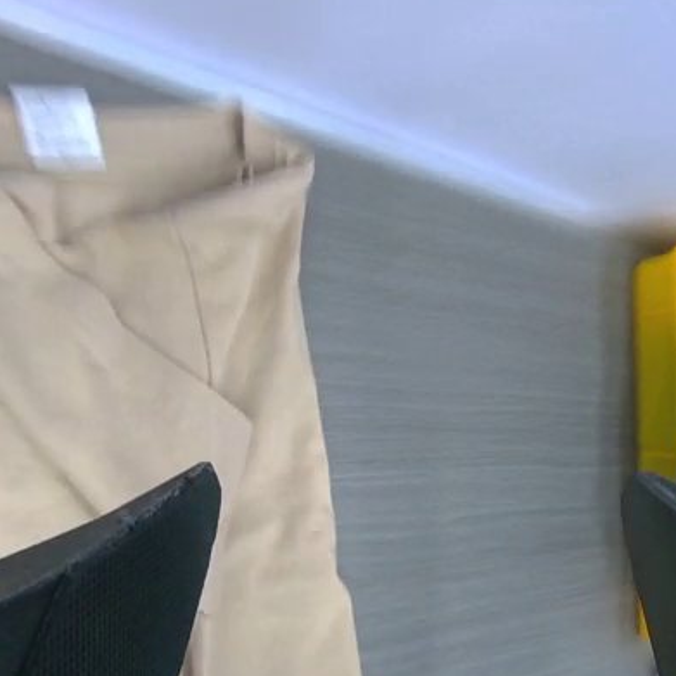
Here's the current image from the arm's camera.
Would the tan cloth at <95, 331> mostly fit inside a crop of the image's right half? No
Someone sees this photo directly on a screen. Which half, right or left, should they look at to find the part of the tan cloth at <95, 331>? Left
